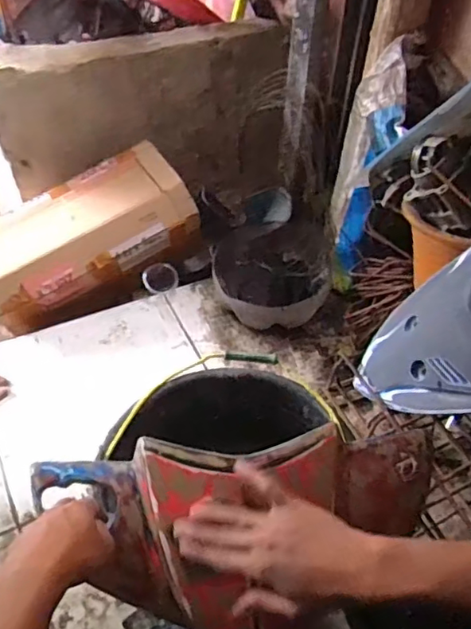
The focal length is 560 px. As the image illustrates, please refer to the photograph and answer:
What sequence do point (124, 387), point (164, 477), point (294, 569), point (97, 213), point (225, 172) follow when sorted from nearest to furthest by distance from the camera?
point (294, 569), point (164, 477), point (124, 387), point (97, 213), point (225, 172)

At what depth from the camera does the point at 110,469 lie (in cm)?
54.4

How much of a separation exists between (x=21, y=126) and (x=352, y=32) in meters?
0.708

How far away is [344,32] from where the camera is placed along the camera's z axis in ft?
3.998

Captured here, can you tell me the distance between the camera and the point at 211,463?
51.7cm

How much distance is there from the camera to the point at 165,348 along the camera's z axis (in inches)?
45.32

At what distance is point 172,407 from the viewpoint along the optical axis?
0.751 meters

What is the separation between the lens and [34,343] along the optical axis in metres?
1.177

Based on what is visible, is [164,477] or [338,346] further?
[338,346]

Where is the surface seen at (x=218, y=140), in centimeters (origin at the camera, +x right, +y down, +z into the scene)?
(-3.8, -40.3, 137.9)

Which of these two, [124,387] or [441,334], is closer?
[441,334]

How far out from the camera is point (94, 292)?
1212mm

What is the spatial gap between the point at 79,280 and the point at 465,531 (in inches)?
35.00

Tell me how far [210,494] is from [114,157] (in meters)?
1.007

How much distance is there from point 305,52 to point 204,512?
0.960 meters

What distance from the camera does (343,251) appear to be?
118.0 centimetres

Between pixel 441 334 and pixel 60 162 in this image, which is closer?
pixel 441 334

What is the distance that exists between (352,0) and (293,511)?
1.077 meters

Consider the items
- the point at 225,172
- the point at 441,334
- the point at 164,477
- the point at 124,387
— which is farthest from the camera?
the point at 225,172

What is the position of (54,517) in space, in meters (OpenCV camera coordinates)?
(-0.151, 0.171, 0.457)

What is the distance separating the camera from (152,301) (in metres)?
1.254

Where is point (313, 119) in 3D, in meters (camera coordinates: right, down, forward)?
(0.181, -0.441, 1.340)

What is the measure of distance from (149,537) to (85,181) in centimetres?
96.7
